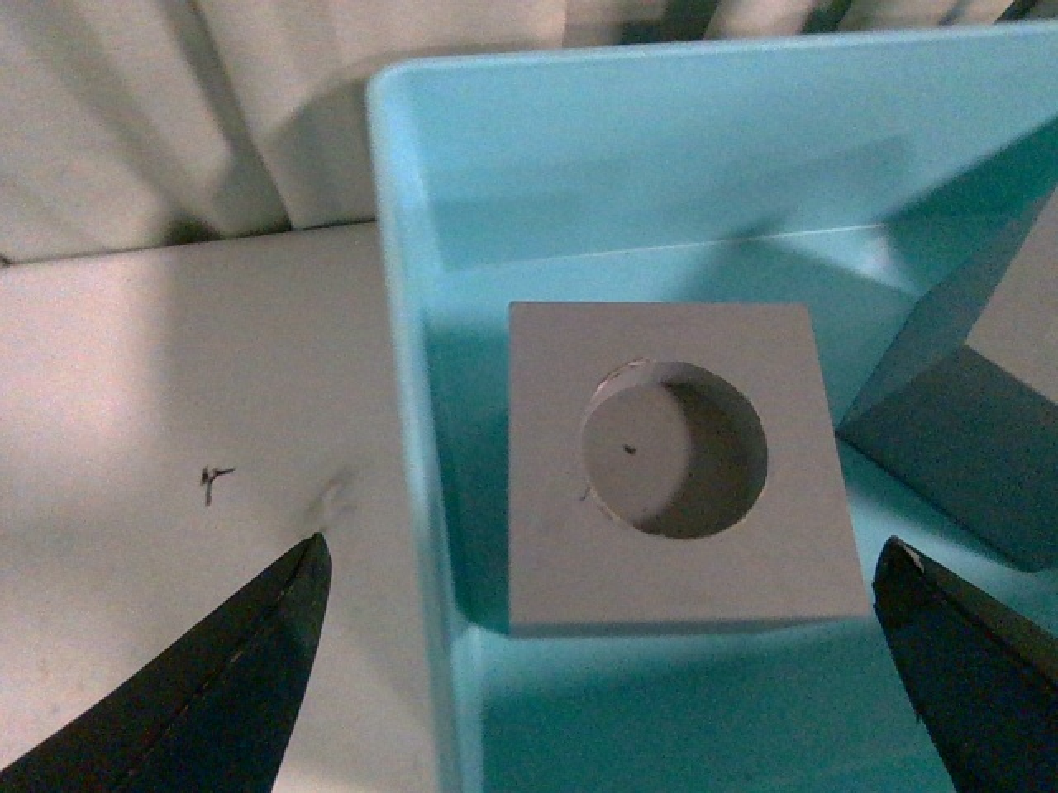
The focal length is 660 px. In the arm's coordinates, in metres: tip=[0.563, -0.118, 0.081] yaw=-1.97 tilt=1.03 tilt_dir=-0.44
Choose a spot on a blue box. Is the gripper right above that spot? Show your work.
Blue box: at (824, 172)
Where the gripper would land: (540, 623)
Gap right in the picture ≈ 0.122 m
Gap up in the picture ≈ 0.194 m
Picture right, in the arm's axes = (cos(yaw), sin(yaw)) = (cos(-1.97), sin(-1.97)) = (-0.389, -0.921)
Picture up, in the arm's axes = (-sin(yaw), cos(yaw)) = (0.921, -0.389)
Move = gap right × picture right + gap up × picture up = 0.122 × (-0.389, -0.921) + 0.194 × (0.921, -0.389) = (0.131, -0.188) m
Target = tip + move = (0.563, -0.118) + (0.131, -0.188) = (0.694, -0.306) m
Distance to move = √(0.131² + (-0.188)²) = 0.229 m
Lined up (within 0.02 m)? 0.229 ≥ 0.02, so no
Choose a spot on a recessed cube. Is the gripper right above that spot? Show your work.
Recessed cube: at (678, 488)
Where the gripper would land: (540, 623)
Gap right in the picture ≈ 0.037 m
Gap up in the picture ≈ 0.037 m
Picture right, in the arm's axes = (cos(yaw), sin(yaw)) = (cos(-1.97), sin(-1.97)) = (-0.389, -0.921)
Picture up, in the arm's axes = (-sin(yaw), cos(yaw)) = (0.921, -0.389)
Move = gap right × picture right + gap up × picture up = 0.037 × (-0.389, -0.921) + 0.037 × (0.921, -0.389) = (0.020, -0.048) m
Target = tip + move = (0.563, -0.118) + (0.020, -0.048) = (0.583, -0.166) m
Distance to move = √(0.020² + (-0.048)²) = 0.052 m
Lined up (within 0.02 m)? 0.052 ≥ 0.02, so no
